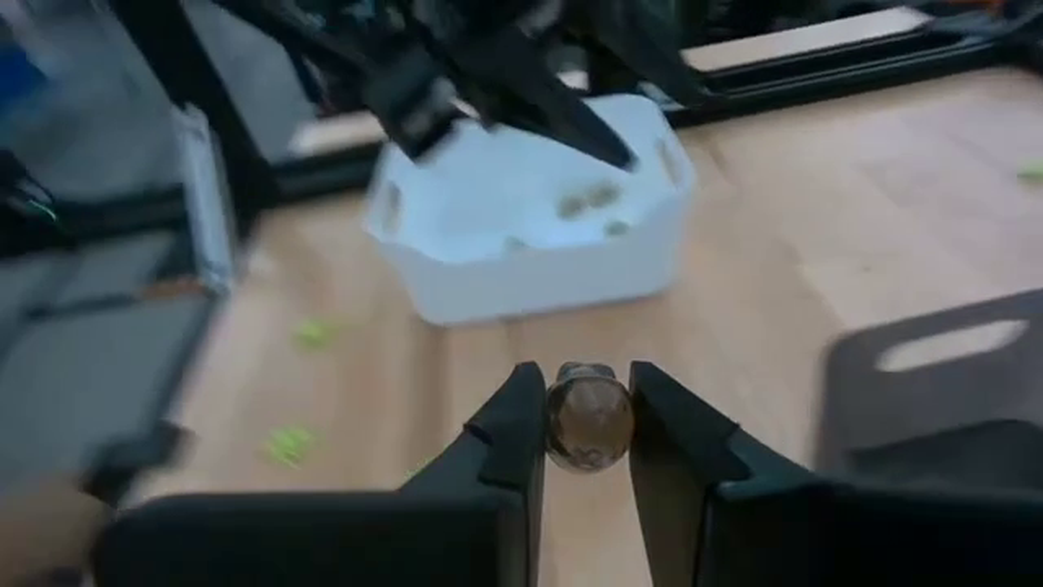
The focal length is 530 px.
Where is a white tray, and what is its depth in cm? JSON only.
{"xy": [515, 227], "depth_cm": 42.2}
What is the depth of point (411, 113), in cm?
22.3
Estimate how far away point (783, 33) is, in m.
0.61
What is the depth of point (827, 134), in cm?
45.6
